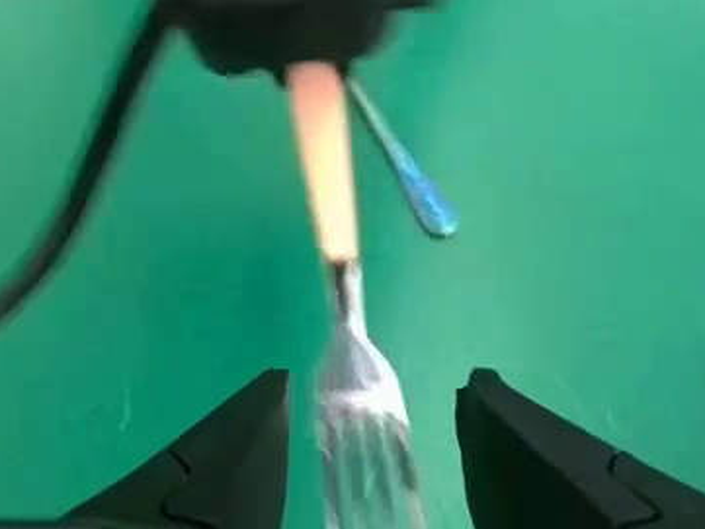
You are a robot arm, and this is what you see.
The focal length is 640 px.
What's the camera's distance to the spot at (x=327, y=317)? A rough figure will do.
30 cm
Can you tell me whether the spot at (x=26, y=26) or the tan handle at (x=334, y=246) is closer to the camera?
The tan handle at (x=334, y=246)
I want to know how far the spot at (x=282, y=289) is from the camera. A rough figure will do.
30 cm
